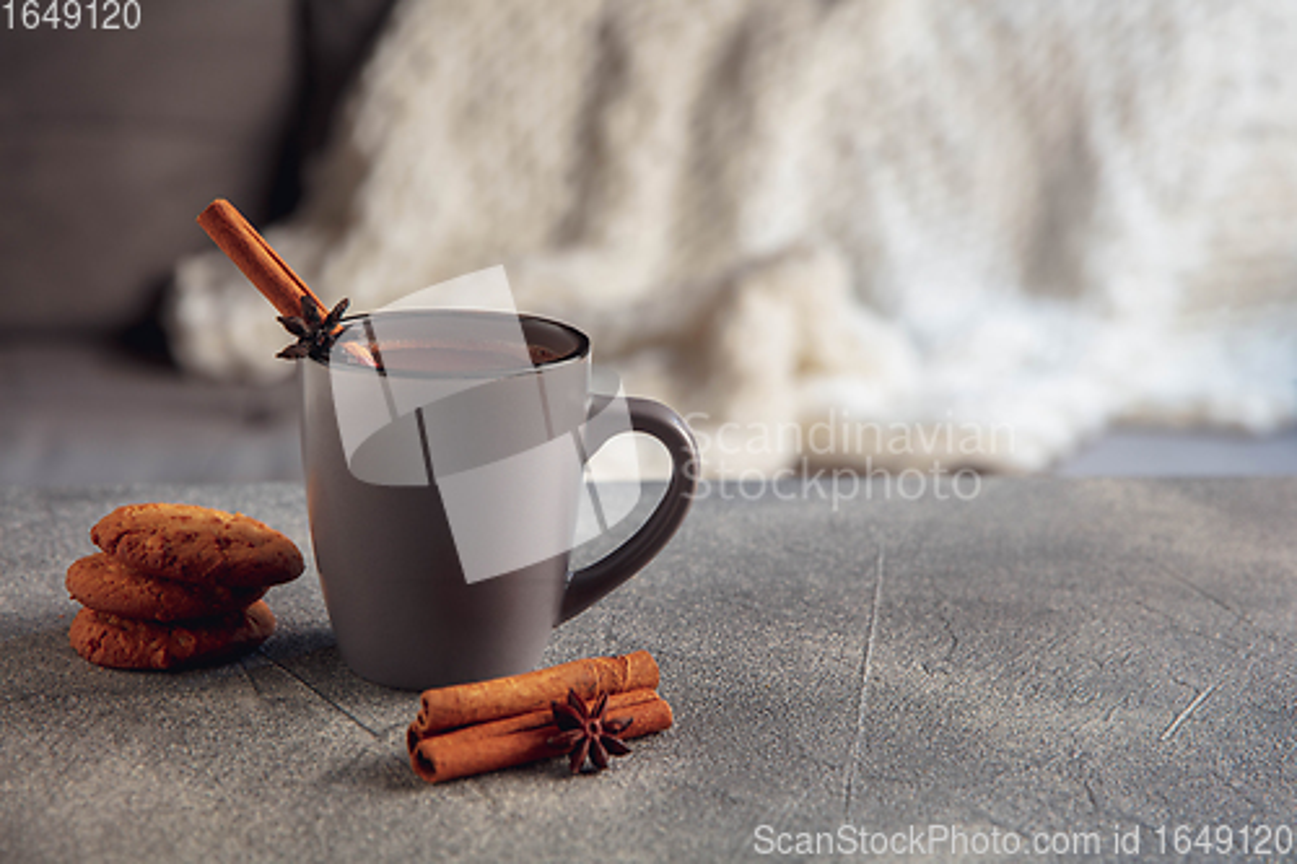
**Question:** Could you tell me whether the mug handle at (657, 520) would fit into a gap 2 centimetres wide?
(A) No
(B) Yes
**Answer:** A

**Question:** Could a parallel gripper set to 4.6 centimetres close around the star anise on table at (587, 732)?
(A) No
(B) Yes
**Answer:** B

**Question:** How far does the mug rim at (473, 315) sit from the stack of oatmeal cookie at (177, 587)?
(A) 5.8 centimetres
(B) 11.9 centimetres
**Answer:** B

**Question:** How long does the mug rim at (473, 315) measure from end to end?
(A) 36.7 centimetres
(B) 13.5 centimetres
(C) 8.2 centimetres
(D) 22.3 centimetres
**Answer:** C

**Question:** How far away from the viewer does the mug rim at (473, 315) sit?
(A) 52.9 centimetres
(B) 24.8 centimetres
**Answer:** A

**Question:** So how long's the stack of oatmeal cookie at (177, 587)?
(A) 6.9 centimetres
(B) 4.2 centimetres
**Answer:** A

